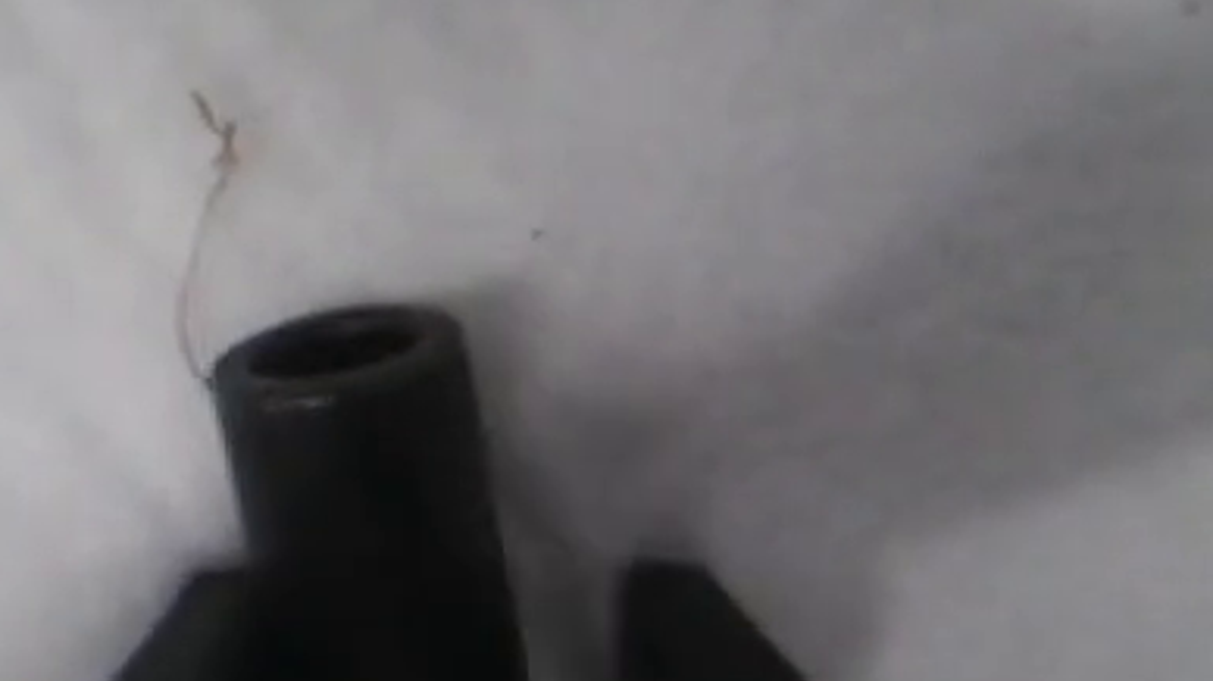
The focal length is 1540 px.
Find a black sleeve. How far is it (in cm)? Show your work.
Position in the image: (376, 566)
Edges: (266, 600), (504, 549)
Size in pixels = √((504 − 266)² + (600 − 549)²) = 243 px
Actual size ≈ 1.6 cm
Depth = focal length × actual size ÷ size in pixels = 1540 × 1.6 ÷ 243 = 10.1 cm
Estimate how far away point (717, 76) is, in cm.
10.6
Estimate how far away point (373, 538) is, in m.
0.098
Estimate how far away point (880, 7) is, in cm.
10.5
